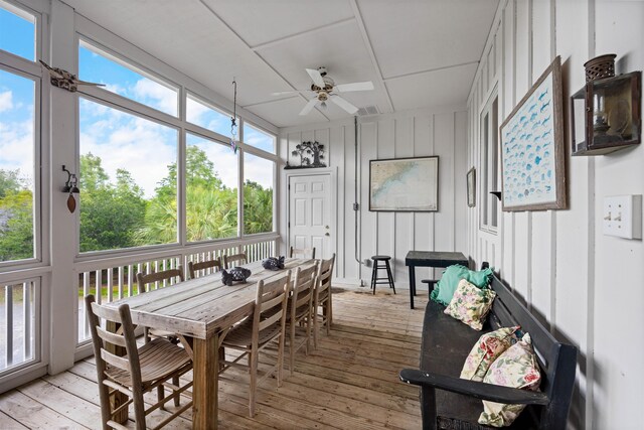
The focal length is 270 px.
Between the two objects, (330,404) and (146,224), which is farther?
(146,224)

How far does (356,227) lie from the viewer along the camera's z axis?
513 cm

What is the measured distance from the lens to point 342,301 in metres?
4.18

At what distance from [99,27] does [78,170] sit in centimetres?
142

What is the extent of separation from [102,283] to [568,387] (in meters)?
3.56

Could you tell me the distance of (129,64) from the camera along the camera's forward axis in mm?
2994

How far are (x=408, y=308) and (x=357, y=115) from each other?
339cm

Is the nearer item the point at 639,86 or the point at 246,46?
the point at 639,86

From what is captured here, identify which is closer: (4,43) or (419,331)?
(4,43)

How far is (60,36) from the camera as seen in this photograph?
236 cm

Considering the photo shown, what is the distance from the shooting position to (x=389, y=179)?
4.88 m

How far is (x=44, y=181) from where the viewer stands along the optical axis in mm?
2287

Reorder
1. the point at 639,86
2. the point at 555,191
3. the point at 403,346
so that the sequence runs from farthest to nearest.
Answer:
the point at 403,346 > the point at 555,191 > the point at 639,86

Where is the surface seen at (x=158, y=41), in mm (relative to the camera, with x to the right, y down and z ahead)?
(-1748, -1850, 2920)

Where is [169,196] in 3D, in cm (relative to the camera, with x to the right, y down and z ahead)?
(-196, -23, 351)

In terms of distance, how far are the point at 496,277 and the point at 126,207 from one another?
12.5 ft

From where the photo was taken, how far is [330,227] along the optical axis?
532cm

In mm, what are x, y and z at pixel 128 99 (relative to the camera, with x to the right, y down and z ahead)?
(-2078, -1241, 2930)

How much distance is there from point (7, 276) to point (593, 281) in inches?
140

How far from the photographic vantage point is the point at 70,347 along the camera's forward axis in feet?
7.97

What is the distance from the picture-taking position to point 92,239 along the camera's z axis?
2.70 m

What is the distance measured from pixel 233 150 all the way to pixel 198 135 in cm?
93

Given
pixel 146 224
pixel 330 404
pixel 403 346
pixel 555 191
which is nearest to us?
pixel 555 191
